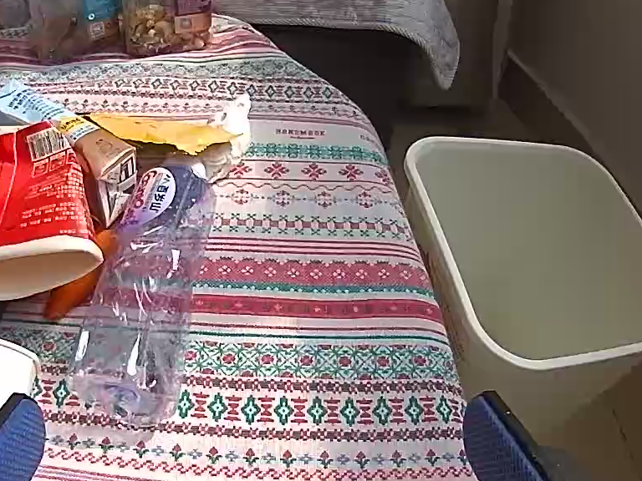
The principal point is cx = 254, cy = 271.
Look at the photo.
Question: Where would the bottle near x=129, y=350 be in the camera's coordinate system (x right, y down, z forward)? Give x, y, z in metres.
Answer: (-0.063, 0.046, 0.245)

